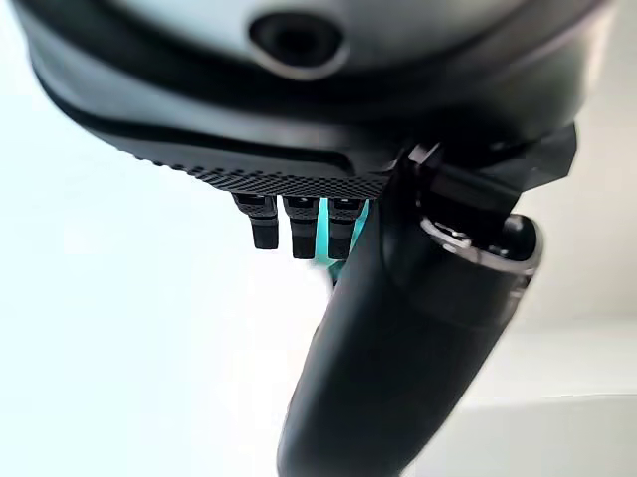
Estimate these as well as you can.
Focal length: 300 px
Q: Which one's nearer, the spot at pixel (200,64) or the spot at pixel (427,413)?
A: The spot at pixel (200,64).
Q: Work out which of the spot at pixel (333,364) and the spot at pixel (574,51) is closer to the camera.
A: The spot at pixel (574,51).
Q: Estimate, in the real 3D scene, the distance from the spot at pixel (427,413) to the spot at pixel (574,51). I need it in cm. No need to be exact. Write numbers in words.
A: Eight centimetres.
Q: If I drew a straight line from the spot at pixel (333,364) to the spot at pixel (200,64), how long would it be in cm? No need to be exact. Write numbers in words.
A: Seven centimetres.
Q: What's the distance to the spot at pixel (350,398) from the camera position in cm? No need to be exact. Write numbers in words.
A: Eight centimetres.
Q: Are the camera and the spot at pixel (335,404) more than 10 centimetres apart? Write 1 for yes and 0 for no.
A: 0
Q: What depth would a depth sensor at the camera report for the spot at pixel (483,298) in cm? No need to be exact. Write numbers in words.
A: Six centimetres.
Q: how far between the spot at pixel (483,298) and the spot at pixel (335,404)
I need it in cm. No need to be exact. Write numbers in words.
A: Five centimetres.
